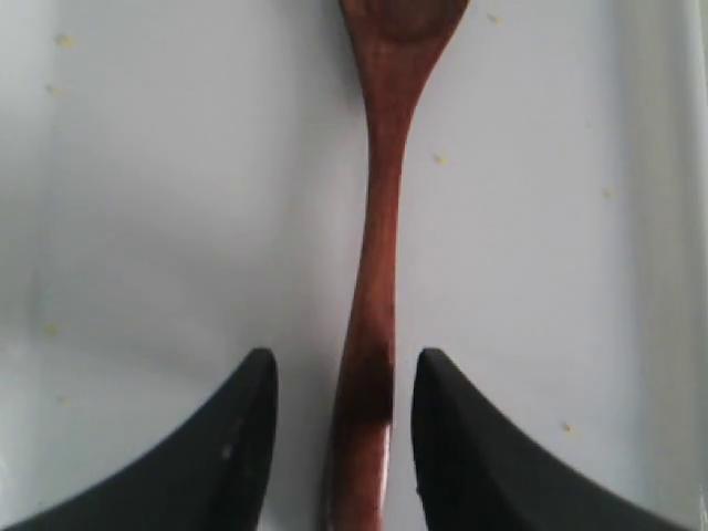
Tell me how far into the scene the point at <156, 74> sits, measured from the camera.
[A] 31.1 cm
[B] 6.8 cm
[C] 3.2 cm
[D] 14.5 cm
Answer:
[D]
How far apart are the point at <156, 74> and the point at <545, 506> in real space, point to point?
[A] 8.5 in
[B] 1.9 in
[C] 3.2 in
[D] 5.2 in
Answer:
[D]
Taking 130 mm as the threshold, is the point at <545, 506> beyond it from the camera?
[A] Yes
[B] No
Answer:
[B]
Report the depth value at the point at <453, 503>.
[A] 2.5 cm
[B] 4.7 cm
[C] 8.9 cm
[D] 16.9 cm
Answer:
[C]
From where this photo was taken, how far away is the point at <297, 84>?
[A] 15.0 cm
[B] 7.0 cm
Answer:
[A]
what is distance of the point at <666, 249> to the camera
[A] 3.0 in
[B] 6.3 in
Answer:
[B]
